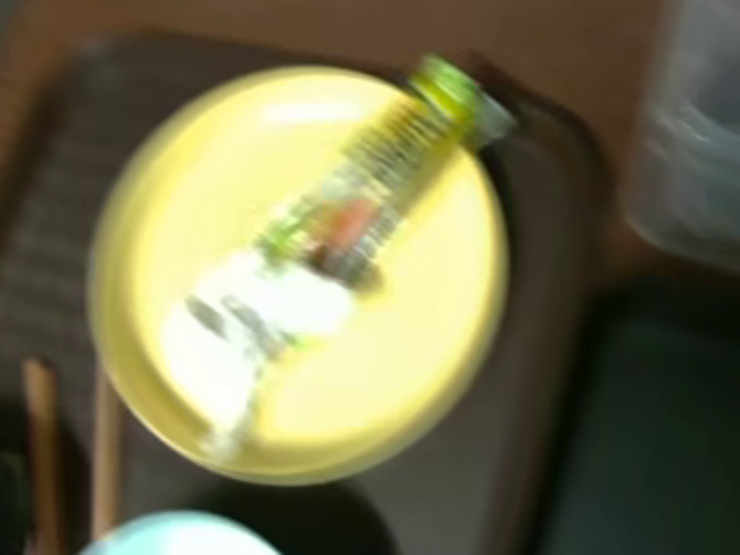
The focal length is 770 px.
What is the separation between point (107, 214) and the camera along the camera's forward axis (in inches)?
15.46

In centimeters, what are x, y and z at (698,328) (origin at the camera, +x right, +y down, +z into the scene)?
(13.4, 2.1, 31.1)

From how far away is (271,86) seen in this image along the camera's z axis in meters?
0.365

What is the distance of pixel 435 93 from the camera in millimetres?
325

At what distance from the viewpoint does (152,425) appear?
336 mm

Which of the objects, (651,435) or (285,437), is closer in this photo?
(651,435)

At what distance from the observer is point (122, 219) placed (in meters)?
0.366

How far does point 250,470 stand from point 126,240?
0.407 feet

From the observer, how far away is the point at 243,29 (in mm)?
409

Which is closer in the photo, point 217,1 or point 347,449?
point 347,449

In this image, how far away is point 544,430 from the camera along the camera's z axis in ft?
1.024

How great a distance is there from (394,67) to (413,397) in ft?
0.540

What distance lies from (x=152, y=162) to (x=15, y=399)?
0.132m

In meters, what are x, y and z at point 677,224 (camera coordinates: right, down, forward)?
(0.131, -0.023, 0.323)

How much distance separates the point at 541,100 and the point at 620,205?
0.064 metres

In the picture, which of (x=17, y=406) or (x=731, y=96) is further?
(x=17, y=406)

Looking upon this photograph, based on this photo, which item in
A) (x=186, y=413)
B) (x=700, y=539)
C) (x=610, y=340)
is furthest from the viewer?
(x=186, y=413)

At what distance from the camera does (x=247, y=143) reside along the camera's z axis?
0.377 meters

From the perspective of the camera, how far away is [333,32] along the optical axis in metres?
0.395

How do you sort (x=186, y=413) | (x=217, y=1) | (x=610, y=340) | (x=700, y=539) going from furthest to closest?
(x=217, y=1)
(x=186, y=413)
(x=610, y=340)
(x=700, y=539)

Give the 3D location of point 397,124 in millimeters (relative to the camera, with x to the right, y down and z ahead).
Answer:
(12, -65, 326)

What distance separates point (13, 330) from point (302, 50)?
202 millimetres

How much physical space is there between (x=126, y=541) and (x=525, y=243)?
207mm
